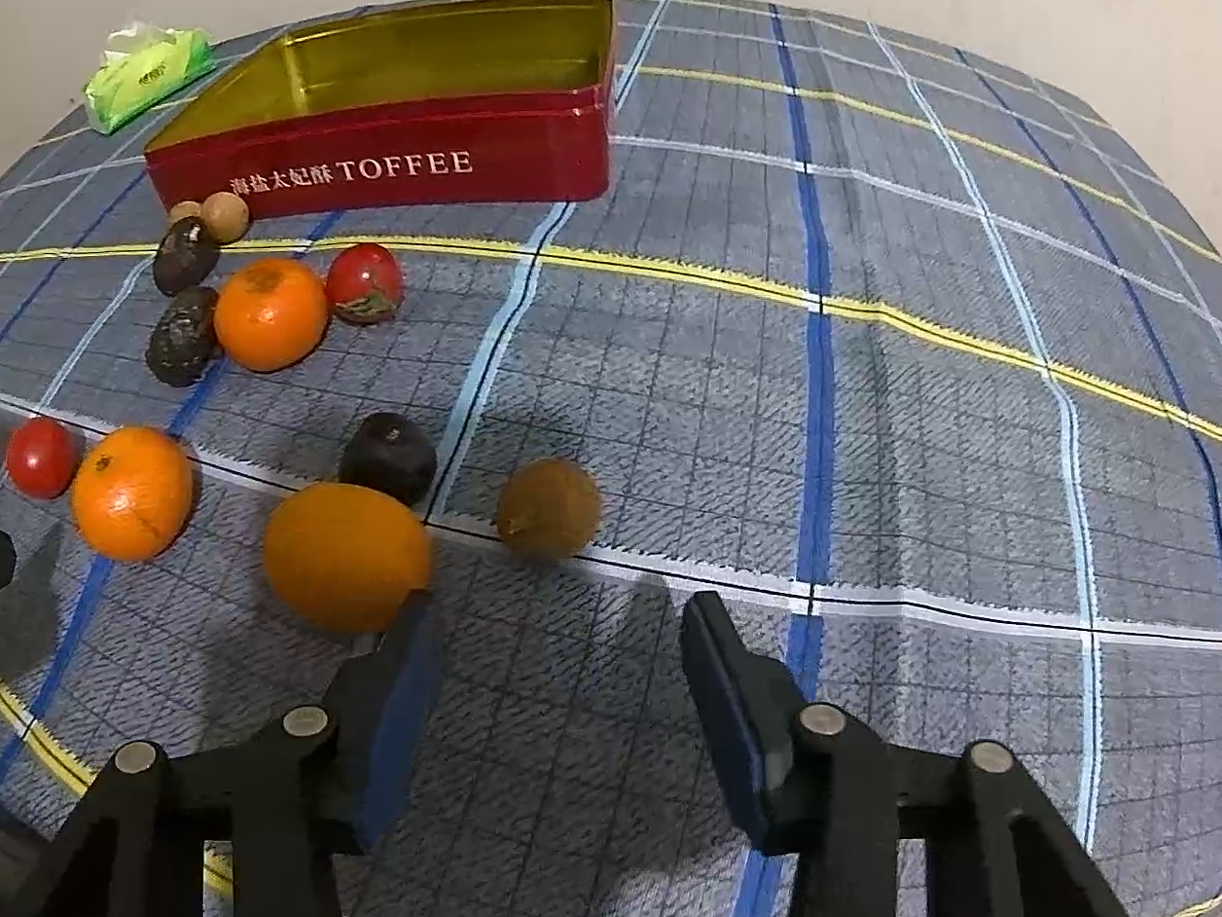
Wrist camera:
Suppose the left side of the image were blacked out. Would the part of the open red toffee tin @ 390,113 be hidden? Answer: yes
Sorting the image centre and the open red toffee tin @ 390,113 by x ascending, which comes first, the centre or the object? Answer: the object
